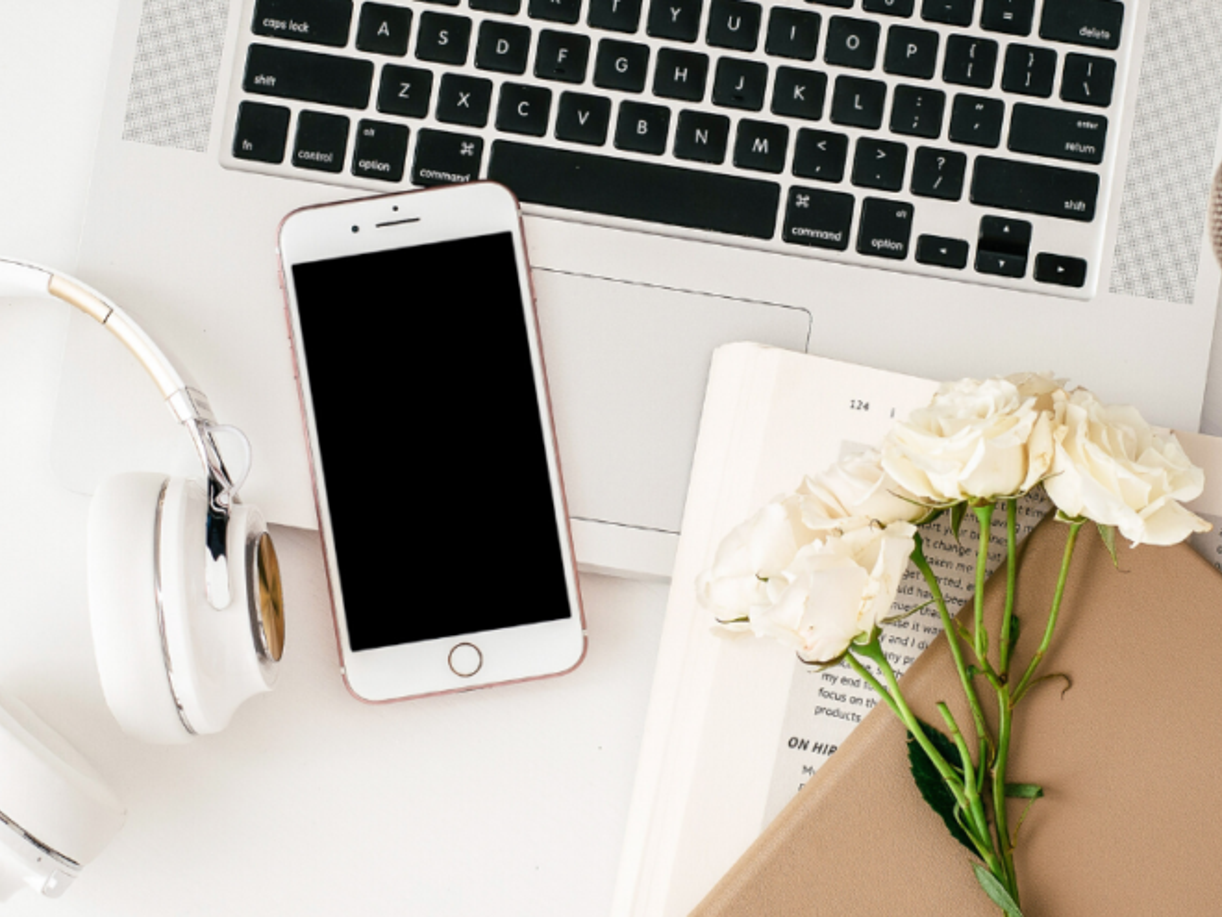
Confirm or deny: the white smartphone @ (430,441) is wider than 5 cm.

yep

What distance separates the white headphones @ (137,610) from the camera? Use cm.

It's 38.6 cm away.

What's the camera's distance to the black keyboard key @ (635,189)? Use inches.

The black keyboard key @ (635,189) sits about 17.1 in away.

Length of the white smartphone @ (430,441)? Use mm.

close to 165 mm

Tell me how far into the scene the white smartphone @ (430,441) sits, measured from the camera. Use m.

0.446 m from the camera.

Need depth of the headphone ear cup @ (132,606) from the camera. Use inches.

It's about 15.2 in away.

